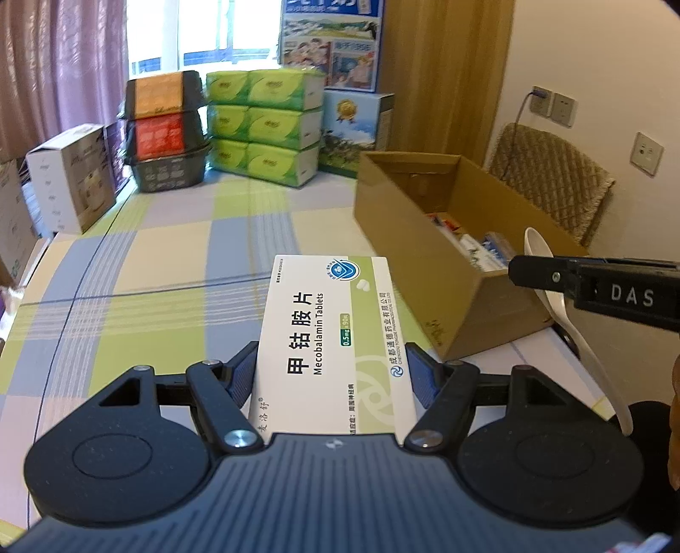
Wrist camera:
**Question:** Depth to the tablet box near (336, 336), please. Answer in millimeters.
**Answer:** About 146 mm

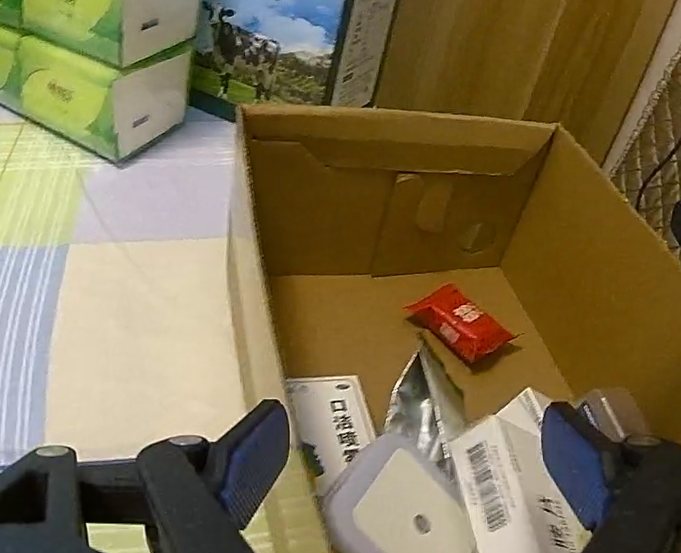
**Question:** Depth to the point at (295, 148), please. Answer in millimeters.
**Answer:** About 346 mm

